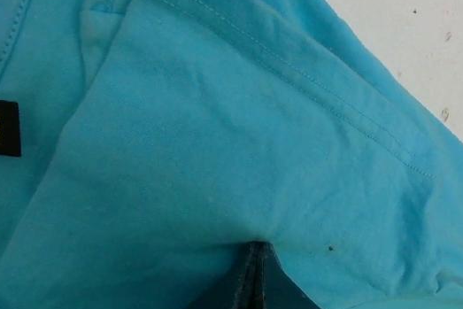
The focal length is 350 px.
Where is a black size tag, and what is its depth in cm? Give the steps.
Pixel: (3, 127)
Endpoints: (5, 101), (5, 155)
Size in pixels = 155 − 101 = 54 px
True size ≈ 1.6 cm
Distance = focal length × true size ÷ size in pixels = 350 × 1.6 ÷ 54 = 10.4 cm
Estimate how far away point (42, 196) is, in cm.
10.9
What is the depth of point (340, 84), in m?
0.158
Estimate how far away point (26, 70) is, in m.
0.105
